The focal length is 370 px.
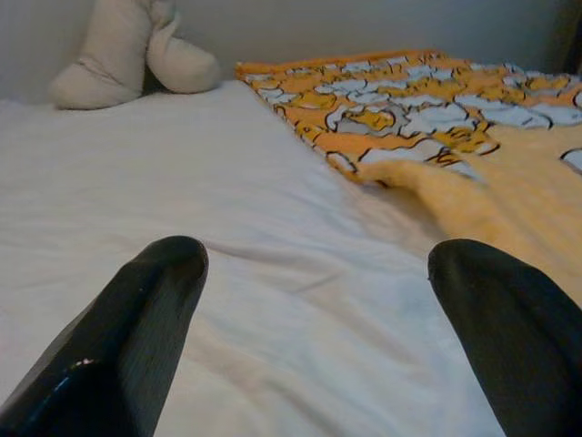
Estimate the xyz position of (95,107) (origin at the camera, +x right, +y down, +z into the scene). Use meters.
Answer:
(-0.534, -0.299, 0.994)

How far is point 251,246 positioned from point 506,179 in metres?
0.353

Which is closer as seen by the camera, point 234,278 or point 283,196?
point 234,278

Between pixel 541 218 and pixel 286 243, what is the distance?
0.288m

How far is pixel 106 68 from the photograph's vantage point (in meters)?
1.004

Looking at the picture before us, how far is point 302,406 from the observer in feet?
0.882

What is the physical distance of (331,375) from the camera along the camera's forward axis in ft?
0.936

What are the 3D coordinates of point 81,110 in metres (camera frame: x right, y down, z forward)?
(-0.571, -0.290, 0.989)

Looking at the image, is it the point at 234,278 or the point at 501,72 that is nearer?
the point at 234,278

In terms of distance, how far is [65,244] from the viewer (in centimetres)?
45.7

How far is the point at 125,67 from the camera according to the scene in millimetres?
1024

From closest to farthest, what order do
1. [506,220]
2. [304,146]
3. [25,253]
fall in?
[506,220] → [25,253] → [304,146]

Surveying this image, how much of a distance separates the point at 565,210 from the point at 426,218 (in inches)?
6.19

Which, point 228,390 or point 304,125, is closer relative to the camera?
point 228,390

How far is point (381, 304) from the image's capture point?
1.114 ft

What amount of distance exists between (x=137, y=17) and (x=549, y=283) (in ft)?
3.841

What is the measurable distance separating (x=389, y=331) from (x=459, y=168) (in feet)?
0.891

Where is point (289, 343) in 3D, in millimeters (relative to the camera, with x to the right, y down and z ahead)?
(-4, 104, 311)

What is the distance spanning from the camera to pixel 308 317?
1.094ft

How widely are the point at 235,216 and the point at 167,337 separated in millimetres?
416

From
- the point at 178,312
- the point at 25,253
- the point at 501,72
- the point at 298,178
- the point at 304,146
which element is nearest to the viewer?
the point at 178,312

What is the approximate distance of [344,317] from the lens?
13.01 inches

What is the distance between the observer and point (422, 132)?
658mm
